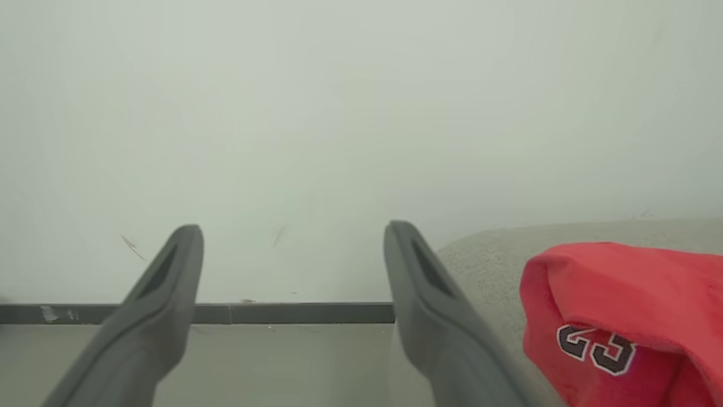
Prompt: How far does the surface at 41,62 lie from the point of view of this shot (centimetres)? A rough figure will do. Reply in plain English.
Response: Maybe 62 cm.

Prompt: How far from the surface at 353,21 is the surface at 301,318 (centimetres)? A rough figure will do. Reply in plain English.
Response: 49 cm

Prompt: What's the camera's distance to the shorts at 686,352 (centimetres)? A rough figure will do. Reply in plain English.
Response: Approximately 21 cm.

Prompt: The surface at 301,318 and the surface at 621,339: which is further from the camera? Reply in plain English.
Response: The farther one is the surface at 301,318.

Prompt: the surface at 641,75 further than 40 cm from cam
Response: Yep.

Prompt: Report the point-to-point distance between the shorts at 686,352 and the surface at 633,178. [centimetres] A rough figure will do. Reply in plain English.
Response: Looks like 61 cm.

